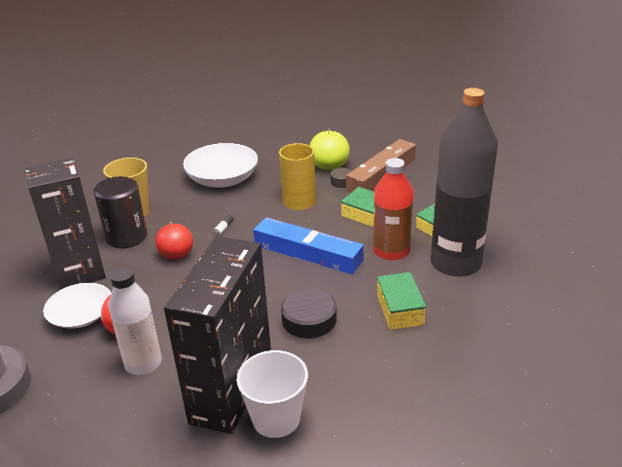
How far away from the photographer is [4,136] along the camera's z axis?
1628 millimetres

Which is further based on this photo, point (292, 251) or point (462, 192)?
point (292, 251)

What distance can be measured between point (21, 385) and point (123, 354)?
0.139 m

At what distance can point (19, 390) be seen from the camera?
958 mm

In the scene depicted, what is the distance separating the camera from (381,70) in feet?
6.209

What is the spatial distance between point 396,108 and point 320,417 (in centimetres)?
97.1

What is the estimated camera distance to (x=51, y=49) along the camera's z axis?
209.7 cm

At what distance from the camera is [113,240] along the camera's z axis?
4.059ft

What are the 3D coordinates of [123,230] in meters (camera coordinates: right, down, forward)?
(-0.326, -0.006, 1.223)

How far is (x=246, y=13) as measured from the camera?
2335 millimetres

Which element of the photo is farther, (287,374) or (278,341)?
(278,341)

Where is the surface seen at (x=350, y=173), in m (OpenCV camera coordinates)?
(0.078, -0.118, 1.363)

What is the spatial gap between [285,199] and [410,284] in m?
0.361

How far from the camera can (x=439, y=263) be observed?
115.2 cm

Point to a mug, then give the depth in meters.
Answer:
(297, 176), 1.289 meters

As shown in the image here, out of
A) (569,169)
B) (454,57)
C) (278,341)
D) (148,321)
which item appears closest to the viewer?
(148,321)

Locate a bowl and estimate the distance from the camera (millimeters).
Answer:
(221, 164), 1473 millimeters

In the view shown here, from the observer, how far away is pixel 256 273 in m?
0.898

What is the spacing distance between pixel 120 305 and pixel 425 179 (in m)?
0.715

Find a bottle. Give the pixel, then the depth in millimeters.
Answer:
(464, 189), 1051 millimeters
